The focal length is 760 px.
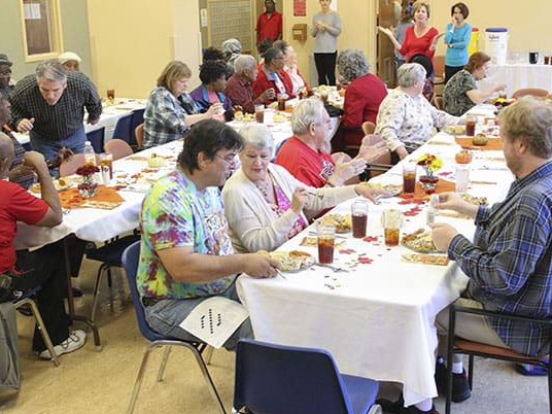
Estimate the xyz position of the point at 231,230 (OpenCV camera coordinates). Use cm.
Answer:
(-20, 10, 341)

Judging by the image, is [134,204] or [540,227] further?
[134,204]

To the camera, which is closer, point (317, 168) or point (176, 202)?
point (176, 202)

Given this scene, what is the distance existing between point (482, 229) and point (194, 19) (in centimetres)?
790

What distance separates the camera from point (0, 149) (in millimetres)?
3473

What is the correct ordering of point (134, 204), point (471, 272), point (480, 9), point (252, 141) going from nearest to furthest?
point (471, 272) → point (252, 141) → point (134, 204) → point (480, 9)

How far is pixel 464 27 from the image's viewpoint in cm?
974

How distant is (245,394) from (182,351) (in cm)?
155

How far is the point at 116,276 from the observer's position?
4980 mm

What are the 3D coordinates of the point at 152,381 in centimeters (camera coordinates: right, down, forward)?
(-59, 83, 365)

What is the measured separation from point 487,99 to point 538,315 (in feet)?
15.1

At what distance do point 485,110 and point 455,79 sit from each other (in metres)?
0.44

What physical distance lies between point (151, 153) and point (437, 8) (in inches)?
316

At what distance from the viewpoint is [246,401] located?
243cm

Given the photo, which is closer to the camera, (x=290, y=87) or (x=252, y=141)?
(x=252, y=141)

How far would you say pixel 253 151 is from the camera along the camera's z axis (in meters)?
3.33

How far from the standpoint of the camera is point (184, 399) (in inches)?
138

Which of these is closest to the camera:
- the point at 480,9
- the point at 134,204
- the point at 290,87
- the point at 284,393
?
the point at 284,393

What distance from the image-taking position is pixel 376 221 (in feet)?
11.7

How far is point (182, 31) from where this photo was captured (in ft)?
33.2

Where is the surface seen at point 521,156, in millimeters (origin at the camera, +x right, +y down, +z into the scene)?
(905, -188, 2803)

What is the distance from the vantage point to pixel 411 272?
2.92 meters

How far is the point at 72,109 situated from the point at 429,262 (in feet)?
10.5
